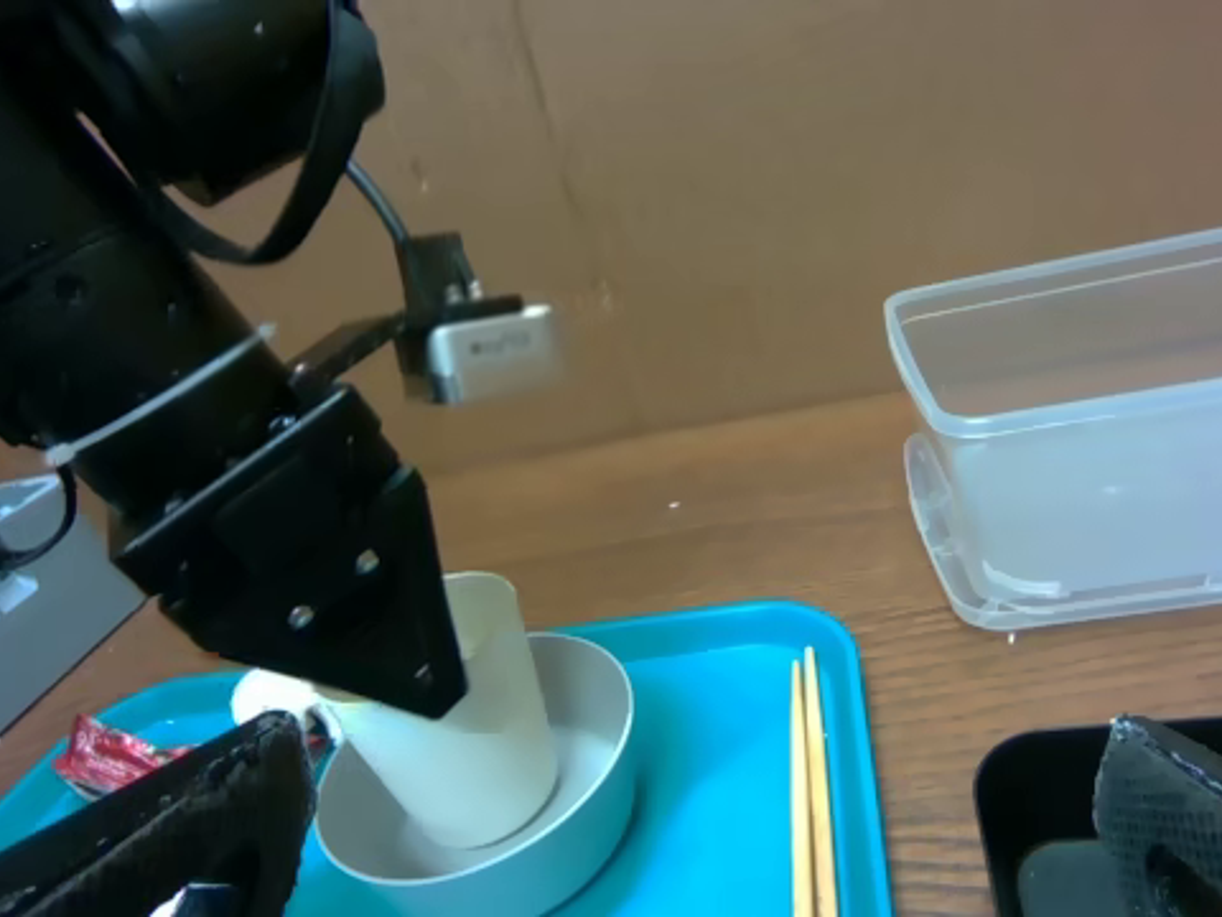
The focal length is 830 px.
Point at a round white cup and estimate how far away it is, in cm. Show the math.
Pixel: (467, 767)
Edges: (393, 793), (531, 654)
Size in pixels = √((531 − 393)² + (793 − 654)²) = 196 px
True size ≈ 6.8 cm
Distance from the camera = focal length × true size / size in pixels = 830 × 6.8 / 196 = 28.8 cm
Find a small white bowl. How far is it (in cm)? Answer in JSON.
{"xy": [512, 877], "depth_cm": 26.8}
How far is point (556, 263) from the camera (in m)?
0.600
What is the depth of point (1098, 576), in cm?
36.2
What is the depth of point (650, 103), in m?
0.542
